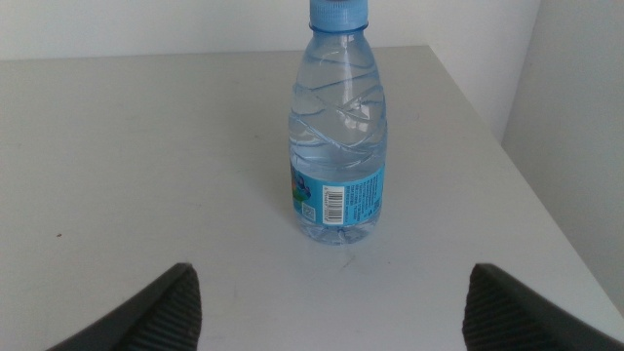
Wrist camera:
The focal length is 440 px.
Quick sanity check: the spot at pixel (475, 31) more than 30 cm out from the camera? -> Yes.
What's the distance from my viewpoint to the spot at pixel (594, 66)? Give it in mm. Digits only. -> 517
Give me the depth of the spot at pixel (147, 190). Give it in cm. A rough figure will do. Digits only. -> 37
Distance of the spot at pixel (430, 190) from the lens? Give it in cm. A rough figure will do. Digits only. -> 37
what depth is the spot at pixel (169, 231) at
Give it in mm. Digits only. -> 333
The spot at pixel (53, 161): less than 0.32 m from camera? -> No.
